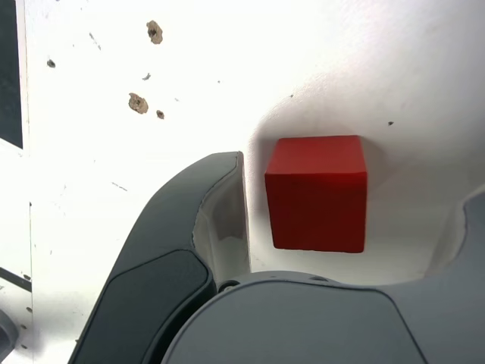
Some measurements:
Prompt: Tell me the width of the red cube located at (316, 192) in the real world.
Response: Around 4cm

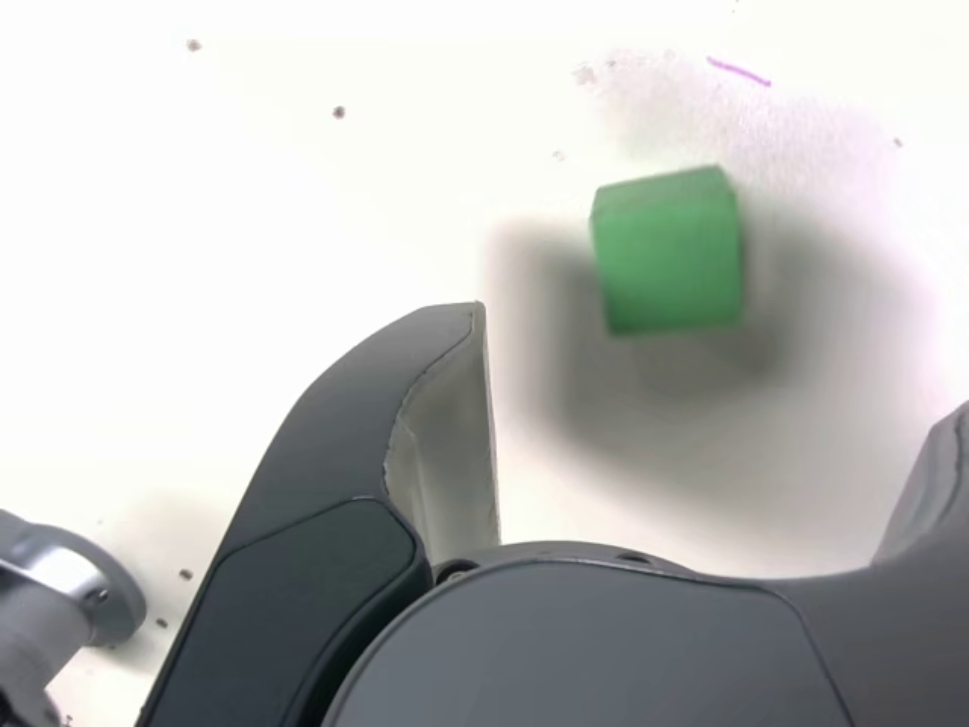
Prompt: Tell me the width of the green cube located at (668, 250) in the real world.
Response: Around 4cm

